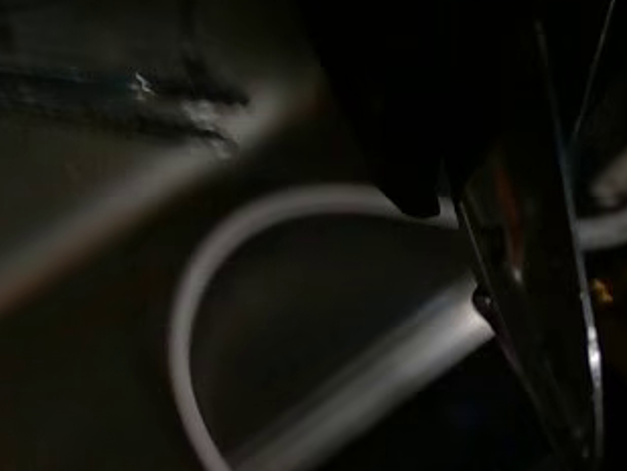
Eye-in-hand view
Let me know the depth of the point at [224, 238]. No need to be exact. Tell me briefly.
46 centimeters or so.
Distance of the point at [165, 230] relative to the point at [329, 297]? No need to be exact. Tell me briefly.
Straight line: 11 centimeters.
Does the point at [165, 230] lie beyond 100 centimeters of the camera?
No
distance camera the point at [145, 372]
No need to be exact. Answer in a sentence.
I'd estimate 46 centimeters.
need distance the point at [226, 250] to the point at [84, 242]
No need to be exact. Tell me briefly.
About 9 centimeters apart.
